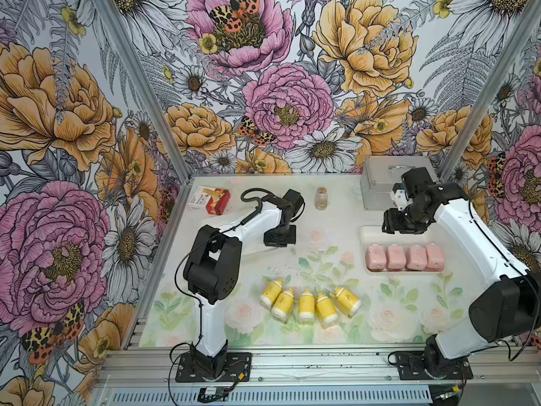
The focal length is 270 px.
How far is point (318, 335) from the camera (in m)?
0.812
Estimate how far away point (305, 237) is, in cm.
102.5
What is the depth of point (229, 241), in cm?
52.4
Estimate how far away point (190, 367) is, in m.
0.750
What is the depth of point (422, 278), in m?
0.923
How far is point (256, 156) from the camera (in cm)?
120.4
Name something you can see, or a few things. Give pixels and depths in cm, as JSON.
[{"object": "aluminium front rail", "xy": [141, 367], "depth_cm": 93.7}, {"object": "small clear glass bottle", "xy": [321, 194], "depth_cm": 105.6}]
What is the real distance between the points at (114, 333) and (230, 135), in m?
0.778
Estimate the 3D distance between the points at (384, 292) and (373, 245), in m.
0.156
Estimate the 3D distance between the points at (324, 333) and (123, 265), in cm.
66.0
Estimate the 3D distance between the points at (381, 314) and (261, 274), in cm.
41.4
